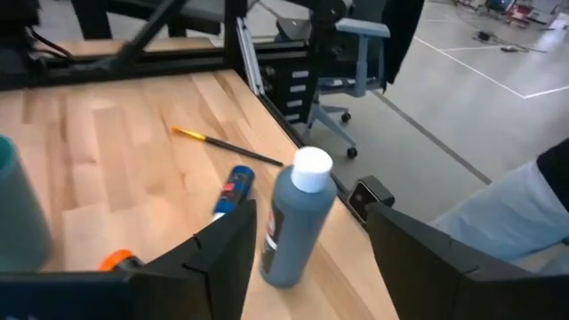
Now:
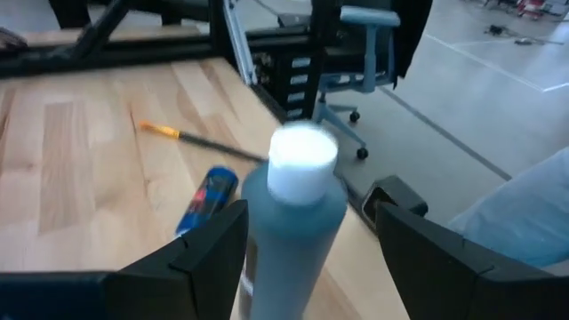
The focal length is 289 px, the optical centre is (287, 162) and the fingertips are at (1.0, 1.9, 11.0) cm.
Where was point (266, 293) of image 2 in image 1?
[285, 249]
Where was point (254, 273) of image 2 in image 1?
[278, 235]
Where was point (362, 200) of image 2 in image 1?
[348, 193]
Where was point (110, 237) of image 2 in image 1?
[162, 216]
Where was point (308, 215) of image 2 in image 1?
[313, 199]
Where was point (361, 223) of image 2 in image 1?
[346, 210]
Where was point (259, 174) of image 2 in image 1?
[286, 175]
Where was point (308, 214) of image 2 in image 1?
[314, 199]
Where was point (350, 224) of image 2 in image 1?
[338, 211]
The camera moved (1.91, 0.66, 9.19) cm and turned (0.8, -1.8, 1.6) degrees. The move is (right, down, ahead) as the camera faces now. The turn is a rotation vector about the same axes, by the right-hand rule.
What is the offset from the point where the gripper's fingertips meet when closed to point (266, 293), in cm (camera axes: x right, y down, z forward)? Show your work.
Same point in image 1: (285, 249)
Lens distortion: small
Without the rotation = (285, 249) rotated by (-0.8, 1.8, -1.6) degrees = (297, 253)
Parallax in y = 253 − 293 = -40 px
Pixels from centre = 253 − 162 = 91 px
Depth = (focal length × move down − pixels from centre × move ahead) / parallax = (289 × 0.66 − 91 × 9.19) / (-40) = (190.74 − 836.29) / (-40) = -645.55 / (-40) = 16.1 cm
Right of the camera = (x − centre x) × depth / focal length = (266 − 287) × 16.1 / 289 = -1.2 cm
Down from the camera = (y − centre y) × depth / focal length = (293 − 162) × 16.1 / 289 = 7.3 cm
From the fingertips = (right, down, depth) − fingertips = (-1.2, 7.3, 16.1) − (1.0, 1.9, 11.0) = (-2.2, 5.4, 5.1) cm
Between the fingers? no
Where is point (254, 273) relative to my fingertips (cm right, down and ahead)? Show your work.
Same point in image 1: (278, 235)
Lens distortion: small
Without the rotation = (278, 235) rotated by (-0.8, 1.8, -1.6) degrees = (289, 239)
Parallax in x = 289 − 254 = 35 px
Pixels from centre = 289 − 287 = 2 px
Depth = (focal length × move right − pixels from centre × move ahead) / parallax = (289 × 1.91 − 2 × 9.19) / 35 = (551.99 − 18.38) / 35 = 533.61 / 35 = 15.2 cm
Right of the camera = (x − centre x) × depth / focal length = (254 − 287) × 15.2 / 289 = -1.7 cm
Down from the camera = (y − centre y) × depth / focal length = (273 − 162) × 15.2 / 289 = 5.8 cm
From the fingertips = (right, down, depth) − fingertips = (-1.7, 5.8, 15.2) − (1.0, 1.9, 11.0) = (-2.7, 3.9, 4.2) cm
Between the fingers? no
